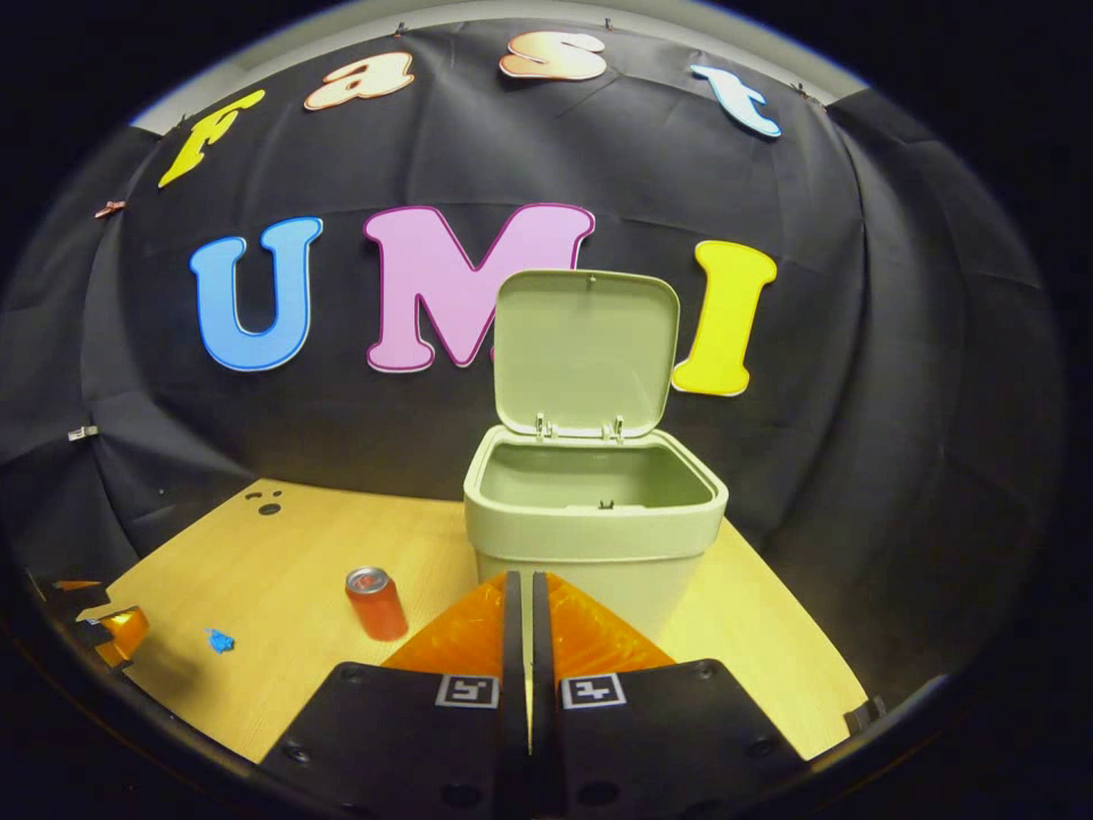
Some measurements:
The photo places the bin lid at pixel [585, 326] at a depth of 361 mm.
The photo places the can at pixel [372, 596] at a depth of 333 mm.
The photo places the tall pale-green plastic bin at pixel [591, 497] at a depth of 438 mm.
